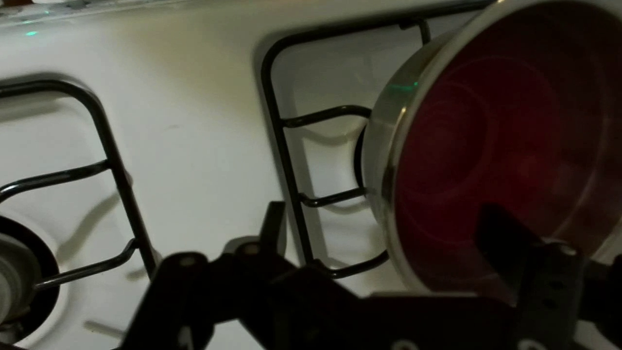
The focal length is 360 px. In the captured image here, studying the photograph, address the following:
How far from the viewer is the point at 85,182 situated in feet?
0.808

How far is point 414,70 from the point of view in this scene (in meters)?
0.158

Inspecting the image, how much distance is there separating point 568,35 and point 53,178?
0.298m

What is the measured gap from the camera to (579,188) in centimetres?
23.6

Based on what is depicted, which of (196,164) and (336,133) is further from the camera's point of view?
(336,133)

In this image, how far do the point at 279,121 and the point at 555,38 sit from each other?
0.174 meters

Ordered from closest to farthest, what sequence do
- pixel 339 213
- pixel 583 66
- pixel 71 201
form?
pixel 583 66, pixel 71 201, pixel 339 213

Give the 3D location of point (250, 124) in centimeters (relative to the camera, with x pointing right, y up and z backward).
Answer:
(-4.4, 3.6, -25.1)

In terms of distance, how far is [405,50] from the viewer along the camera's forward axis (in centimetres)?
28.4

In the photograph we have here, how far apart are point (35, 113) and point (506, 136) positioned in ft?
1.044

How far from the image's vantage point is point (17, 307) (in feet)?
0.789

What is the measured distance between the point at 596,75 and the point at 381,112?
139 millimetres

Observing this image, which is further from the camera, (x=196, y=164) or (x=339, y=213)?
(x=339, y=213)

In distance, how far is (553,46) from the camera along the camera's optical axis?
0.204 meters

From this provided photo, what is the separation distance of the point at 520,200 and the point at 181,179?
239 mm

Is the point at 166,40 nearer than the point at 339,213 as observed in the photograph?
Yes

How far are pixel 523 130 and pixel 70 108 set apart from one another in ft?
0.996

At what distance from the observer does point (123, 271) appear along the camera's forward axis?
0.265 metres

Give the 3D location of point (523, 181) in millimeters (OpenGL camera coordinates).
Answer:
(151, -3, -256)

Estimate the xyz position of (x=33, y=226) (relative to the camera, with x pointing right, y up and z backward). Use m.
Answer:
(-0.190, -0.034, -0.243)

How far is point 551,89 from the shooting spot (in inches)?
8.94

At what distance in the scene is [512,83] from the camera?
23.5 cm

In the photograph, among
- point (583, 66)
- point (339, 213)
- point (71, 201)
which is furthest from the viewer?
point (339, 213)
